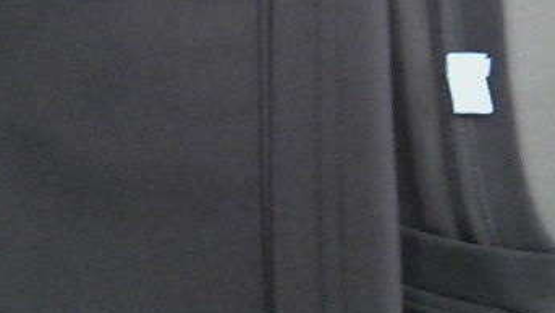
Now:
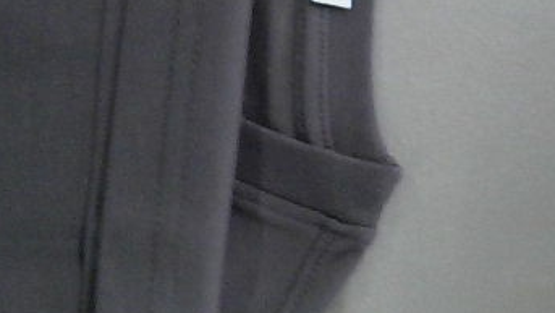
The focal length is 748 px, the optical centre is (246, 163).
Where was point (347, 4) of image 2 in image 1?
[488, 110]
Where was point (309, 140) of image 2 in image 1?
[475, 240]
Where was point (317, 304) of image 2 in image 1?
out of view
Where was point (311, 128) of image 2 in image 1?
[475, 229]
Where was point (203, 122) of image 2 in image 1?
[373, 236]
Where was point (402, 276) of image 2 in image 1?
out of view
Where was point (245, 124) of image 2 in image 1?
[412, 233]
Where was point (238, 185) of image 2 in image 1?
[415, 292]
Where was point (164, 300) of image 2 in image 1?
out of view
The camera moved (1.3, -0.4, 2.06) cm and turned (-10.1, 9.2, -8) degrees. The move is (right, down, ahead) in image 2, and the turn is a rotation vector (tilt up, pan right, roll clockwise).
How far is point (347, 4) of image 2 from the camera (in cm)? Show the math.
Same point in image 1: (488, 110)
Lens distortion: small
Without the rotation = (488, 110) rotated by (10.1, -9.2, 8) degrees = (379, 5)
Disparity in x = 379 - 347 = 32 px
Pixels from centre = 379 - 246 = 133 px
Depth = (focal length * move right - pixels from centre * move ahead) / disparity = (748 * 1.3 - 133 * 2.06) / 32 = (972.4 - 273.98) / 32 = 698.42 / 32 = 21.8 cm
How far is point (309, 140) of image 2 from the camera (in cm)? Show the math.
Same point in image 1: (475, 240)
Lens distortion: small
Without the rotation = (475, 240) rotated by (10.1, -9.2, 8) degrees = (345, 129)
Disparity in x = 345 - 309 = 36 px
Pixels from centre = 345 - 246 = 99 px
Depth = (focal length * move right - pixels from centre * move ahead) / disparity = (748 * 1.3 - 99 * 2.06) / 36 = (972.4 - 203.94) / 36 = 768.46 / 36 = 21.3 cm
